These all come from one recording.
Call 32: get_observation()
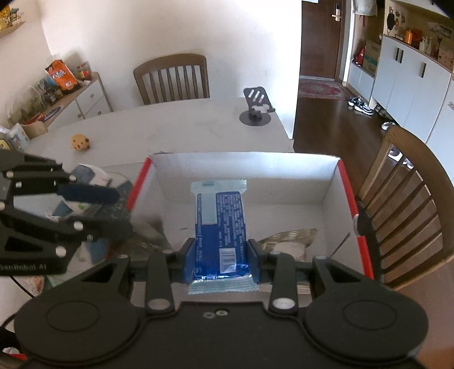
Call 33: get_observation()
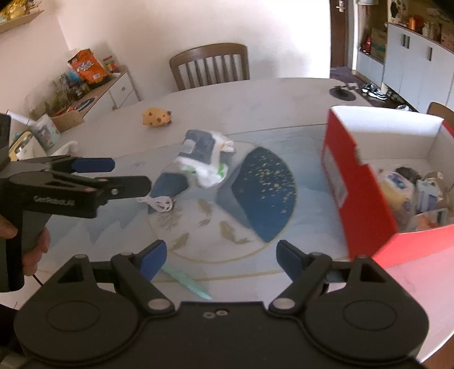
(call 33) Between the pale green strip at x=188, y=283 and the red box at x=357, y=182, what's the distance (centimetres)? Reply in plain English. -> Around 24.2 cm, point to point.
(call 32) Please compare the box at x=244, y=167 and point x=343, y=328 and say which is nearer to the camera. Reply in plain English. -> Point x=343, y=328 is nearer.
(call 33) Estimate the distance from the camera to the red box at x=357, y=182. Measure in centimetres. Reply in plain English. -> Depth: 21.0 cm.
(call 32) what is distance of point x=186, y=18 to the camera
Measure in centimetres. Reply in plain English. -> Estimated at 85.6 cm.
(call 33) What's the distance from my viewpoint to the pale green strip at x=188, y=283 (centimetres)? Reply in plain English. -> The pale green strip at x=188, y=283 sits about 25.2 cm away.
